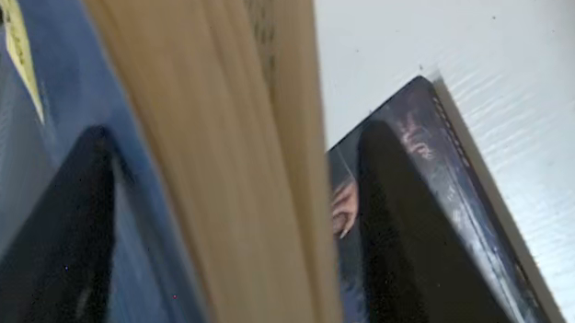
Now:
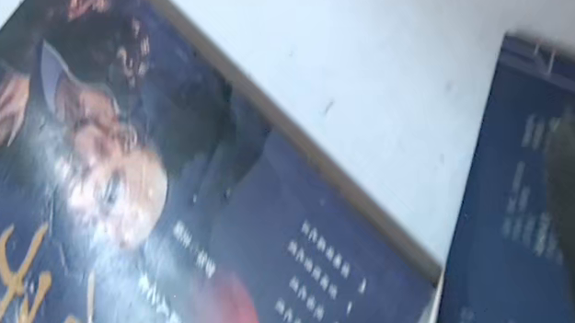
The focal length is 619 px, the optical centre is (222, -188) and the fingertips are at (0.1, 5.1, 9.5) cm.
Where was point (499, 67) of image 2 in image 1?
out of view
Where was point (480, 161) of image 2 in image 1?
out of view
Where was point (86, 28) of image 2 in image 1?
[410, 170]
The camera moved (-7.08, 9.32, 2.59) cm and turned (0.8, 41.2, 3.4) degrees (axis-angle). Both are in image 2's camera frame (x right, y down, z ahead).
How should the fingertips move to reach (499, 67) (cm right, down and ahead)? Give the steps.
Match in image 1: out of view, so can't triangulate
Depth by eye ≈ 23.7 cm
Right of the camera ≈ 10.6 cm
Down from the camera ≈ 9.1 cm
Offset = (right, down, depth) - fingertips = (10.6, 9.1, 23.7) - (0.1, 5.1, 9.5) = (10.5, 4.0, 14.2) cm
Would the fingertips close on that exact spot? no
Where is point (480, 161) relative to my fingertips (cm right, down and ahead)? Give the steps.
Match in image 1: out of view, so can't triangulate
Depth by eye ≈ 22.4 cm
Right of the camera ≈ 9.3 cm
Down from the camera ≈ 11.8 cm
Offset = (right, down, depth) - fingertips = (9.3, 11.8, 22.4) - (0.1, 5.1, 9.5) = (9.2, 6.7, 12.9) cm
Would the fingertips close on that exact spot? no
